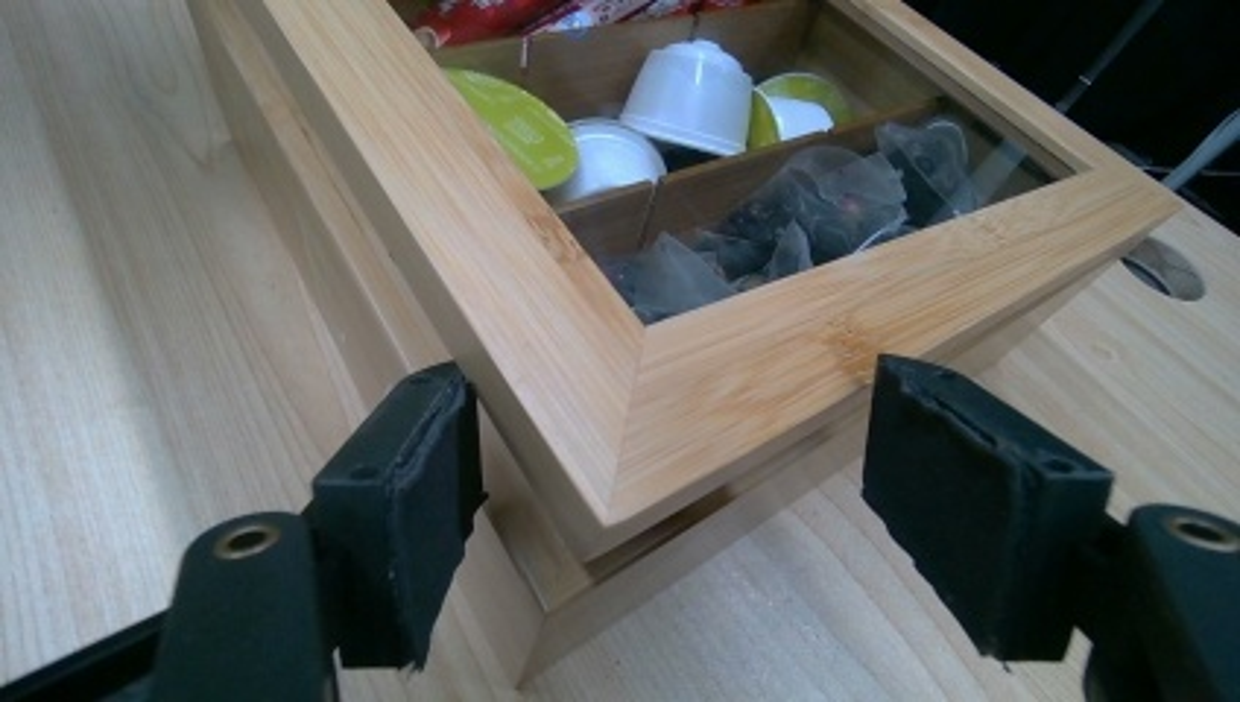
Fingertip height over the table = 0.088 meters
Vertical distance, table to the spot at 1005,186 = 0.069 meters
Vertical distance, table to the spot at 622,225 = 0.064 meters
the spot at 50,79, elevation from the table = 0.000 meters
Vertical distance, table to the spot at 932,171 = 0.074 meters
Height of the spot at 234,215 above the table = 0.000 meters
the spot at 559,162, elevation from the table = 0.064 meters
